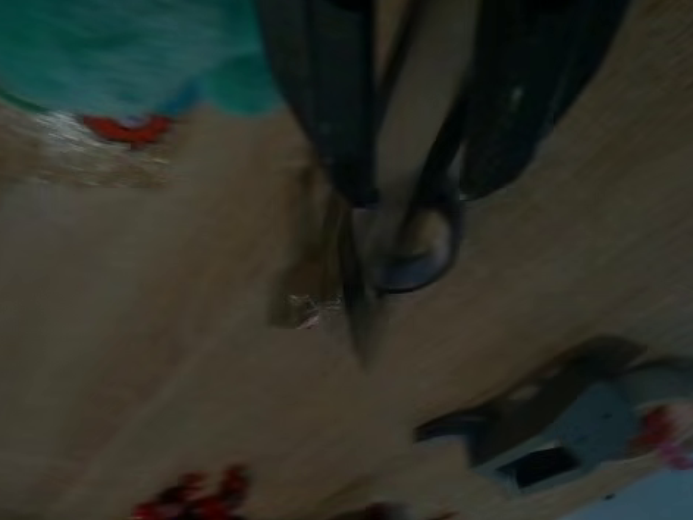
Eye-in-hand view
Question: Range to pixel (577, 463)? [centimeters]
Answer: Approx. 39.4 centimeters

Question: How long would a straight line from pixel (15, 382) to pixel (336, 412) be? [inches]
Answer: Approx. 7.6 inches

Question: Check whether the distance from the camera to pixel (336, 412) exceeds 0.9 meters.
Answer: No

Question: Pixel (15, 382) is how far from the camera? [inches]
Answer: Approx. 12.6 inches

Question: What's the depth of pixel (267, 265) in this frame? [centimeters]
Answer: Approx. 26.3 centimeters

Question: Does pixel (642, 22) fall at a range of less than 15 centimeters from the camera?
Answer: No

